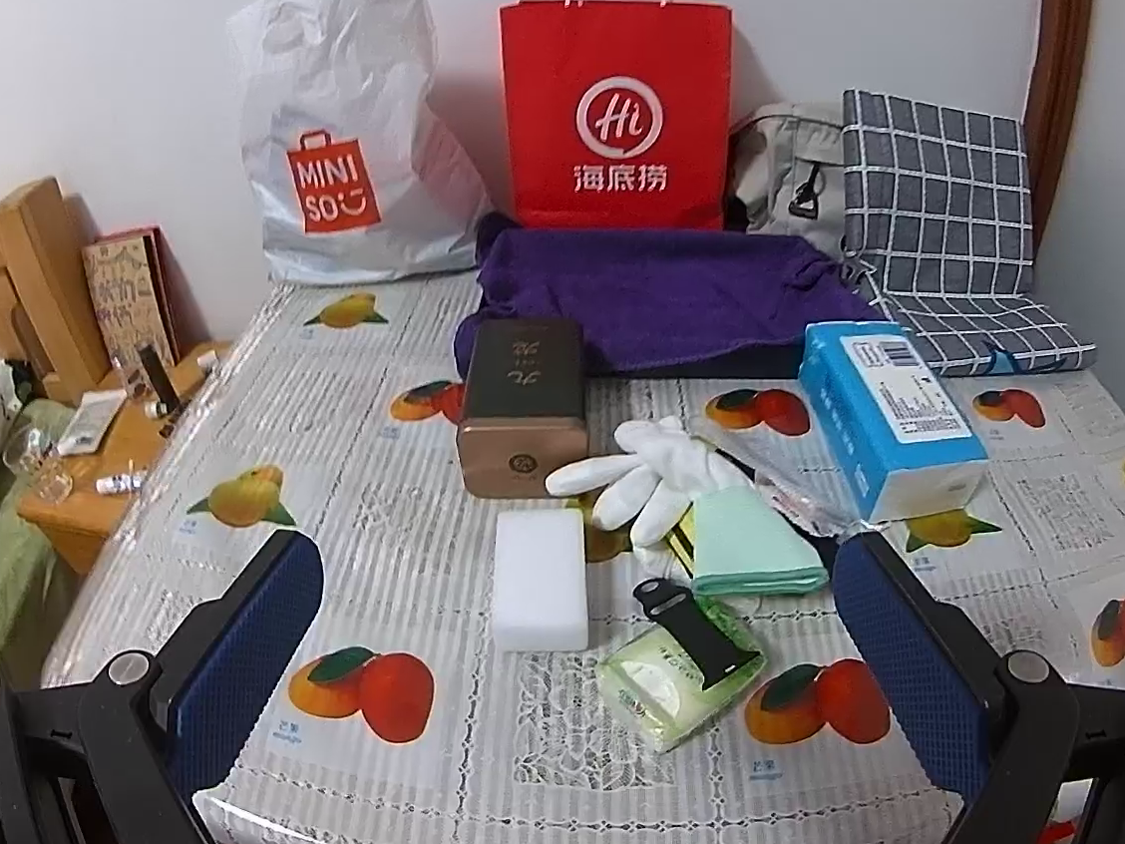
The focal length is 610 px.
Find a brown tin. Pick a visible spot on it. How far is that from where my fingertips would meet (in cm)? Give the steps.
Where the fingertips would meet: pixel (578, 520), depth: about 13.1 cm
Brown tin: pixel (526, 407), depth: about 38.1 cm
Ahead = object depth - fingertip depth = 38.1 - 13.1 = 25.0 cm
Right of the fingertips: about -3.3 cm
Down from the fingertips: about -0.6 cm
Distance = sqrt(ahead^2 + right^2 + down^2) = sqrt(25.0^2 + (-3.3)^2 + (-0.6)^2) = 25.2 cm
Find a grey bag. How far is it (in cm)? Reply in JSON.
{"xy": [790, 168], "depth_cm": 62.5}
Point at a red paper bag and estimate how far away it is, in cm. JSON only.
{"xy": [617, 118], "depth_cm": 58.4}
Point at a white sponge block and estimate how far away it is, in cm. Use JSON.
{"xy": [543, 594], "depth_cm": 30.7}
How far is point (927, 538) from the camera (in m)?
0.357
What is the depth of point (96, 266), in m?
0.734
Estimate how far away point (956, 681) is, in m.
0.063
